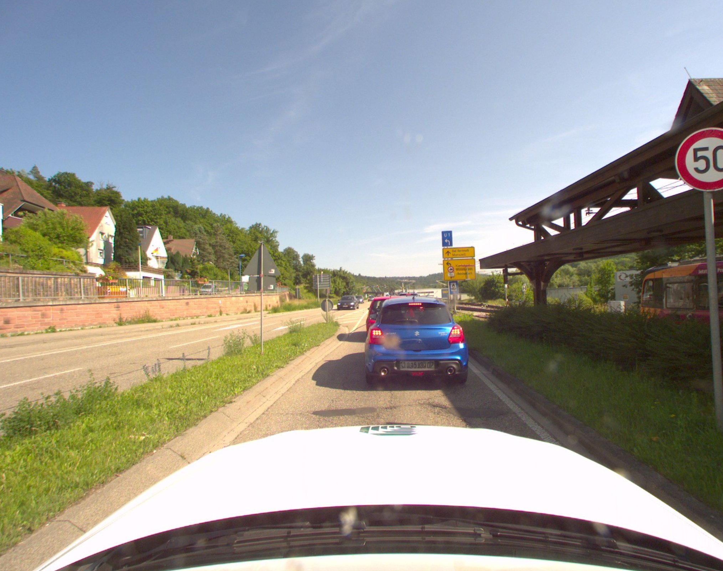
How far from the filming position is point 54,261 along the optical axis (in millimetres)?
25089

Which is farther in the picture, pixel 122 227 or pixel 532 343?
pixel 122 227

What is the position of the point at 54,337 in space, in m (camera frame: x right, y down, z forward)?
(-11.10, 1.88, 13.32)

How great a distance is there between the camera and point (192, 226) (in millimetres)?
75082

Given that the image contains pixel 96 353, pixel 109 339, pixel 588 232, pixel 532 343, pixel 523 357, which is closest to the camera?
pixel 523 357

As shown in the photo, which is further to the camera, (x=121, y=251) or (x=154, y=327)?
(x=121, y=251)

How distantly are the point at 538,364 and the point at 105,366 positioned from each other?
30.3 ft

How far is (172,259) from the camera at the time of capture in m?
61.2

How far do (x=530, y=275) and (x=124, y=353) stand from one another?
13561 mm

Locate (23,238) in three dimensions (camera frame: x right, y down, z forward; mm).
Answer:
(-20697, -2841, 22851)

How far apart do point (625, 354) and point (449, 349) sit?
3055 mm

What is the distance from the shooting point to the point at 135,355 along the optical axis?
9629mm

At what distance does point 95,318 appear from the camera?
1716 centimetres

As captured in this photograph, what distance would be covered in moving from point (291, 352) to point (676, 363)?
23.2 ft

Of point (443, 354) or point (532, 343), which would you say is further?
point (532, 343)

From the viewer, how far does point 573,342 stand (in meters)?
6.97

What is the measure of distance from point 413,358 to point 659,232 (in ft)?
19.0

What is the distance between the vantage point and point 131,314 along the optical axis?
1903 centimetres

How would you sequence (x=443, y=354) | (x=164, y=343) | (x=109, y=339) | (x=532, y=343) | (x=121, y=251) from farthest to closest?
(x=121, y=251)
(x=109, y=339)
(x=164, y=343)
(x=532, y=343)
(x=443, y=354)

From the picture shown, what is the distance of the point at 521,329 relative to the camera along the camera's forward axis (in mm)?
9035

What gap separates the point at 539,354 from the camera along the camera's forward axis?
7131 millimetres

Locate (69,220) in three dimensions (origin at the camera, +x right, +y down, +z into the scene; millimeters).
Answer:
(-22742, -4966, 28831)

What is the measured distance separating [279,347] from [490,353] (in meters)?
5.06
